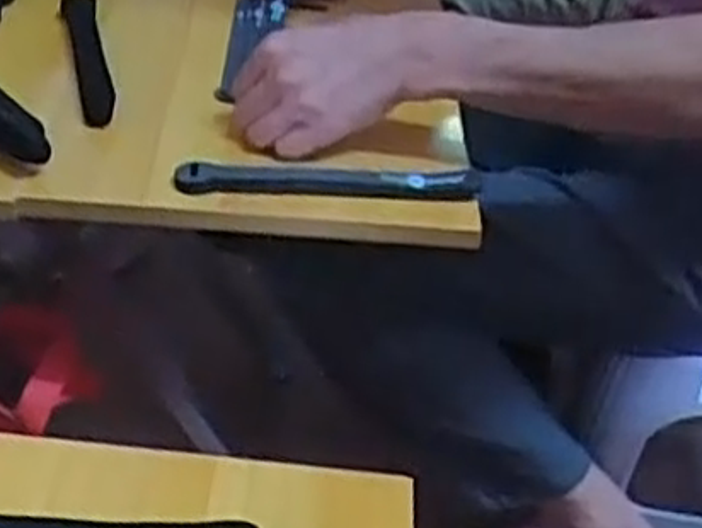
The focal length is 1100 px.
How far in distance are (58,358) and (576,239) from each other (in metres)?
0.45

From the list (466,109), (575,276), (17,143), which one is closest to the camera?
(17,143)

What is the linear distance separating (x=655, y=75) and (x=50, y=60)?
0.45 m

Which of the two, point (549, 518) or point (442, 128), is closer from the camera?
point (442, 128)

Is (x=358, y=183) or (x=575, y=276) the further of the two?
(x=575, y=276)

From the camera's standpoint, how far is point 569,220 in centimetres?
92.5

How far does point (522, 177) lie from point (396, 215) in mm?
211

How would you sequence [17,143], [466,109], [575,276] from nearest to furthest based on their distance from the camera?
1. [17,143]
2. [466,109]
3. [575,276]

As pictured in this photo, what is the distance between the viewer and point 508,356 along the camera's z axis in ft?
3.30

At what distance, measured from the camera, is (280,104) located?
2.429 feet

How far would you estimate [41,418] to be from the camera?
2.739ft

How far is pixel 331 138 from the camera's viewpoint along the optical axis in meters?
0.75

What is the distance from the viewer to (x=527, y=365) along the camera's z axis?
101.2 centimetres

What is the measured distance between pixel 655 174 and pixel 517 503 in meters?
0.32

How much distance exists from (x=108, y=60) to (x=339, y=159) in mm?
193

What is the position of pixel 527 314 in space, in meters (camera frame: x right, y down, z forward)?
(0.156, 0.045, 0.980)

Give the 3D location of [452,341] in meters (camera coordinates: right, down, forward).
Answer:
(0.091, 0.070, 0.991)

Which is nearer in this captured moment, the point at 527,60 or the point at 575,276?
the point at 527,60

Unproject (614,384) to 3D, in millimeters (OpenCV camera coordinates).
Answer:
(235, 107, 989)

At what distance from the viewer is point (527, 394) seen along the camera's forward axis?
3.336 ft

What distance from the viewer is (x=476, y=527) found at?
1.01 m

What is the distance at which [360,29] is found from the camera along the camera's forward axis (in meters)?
0.75

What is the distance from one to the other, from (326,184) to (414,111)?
103 mm
